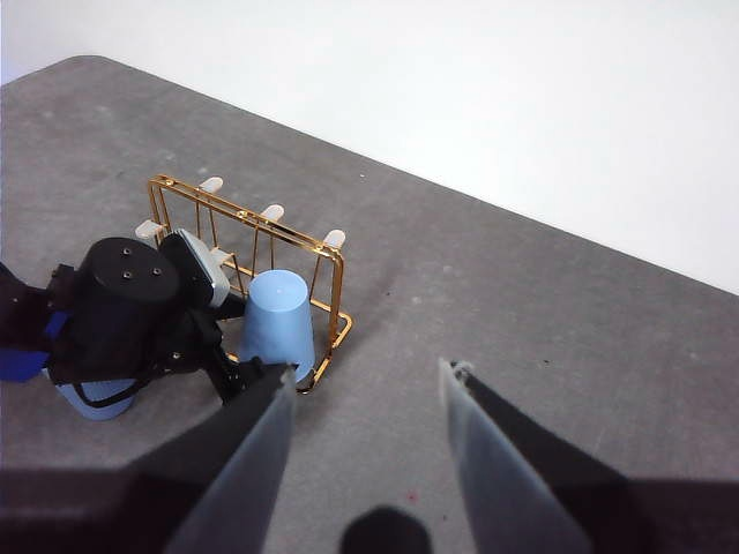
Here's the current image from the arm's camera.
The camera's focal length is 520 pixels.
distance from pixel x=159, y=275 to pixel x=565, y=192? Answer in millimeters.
656 millimeters

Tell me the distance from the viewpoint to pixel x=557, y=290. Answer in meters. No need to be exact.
0.76 meters

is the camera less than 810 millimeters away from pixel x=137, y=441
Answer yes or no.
Yes

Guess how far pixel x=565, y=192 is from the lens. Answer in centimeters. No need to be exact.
83 centimeters

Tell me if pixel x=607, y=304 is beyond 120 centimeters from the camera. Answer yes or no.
No

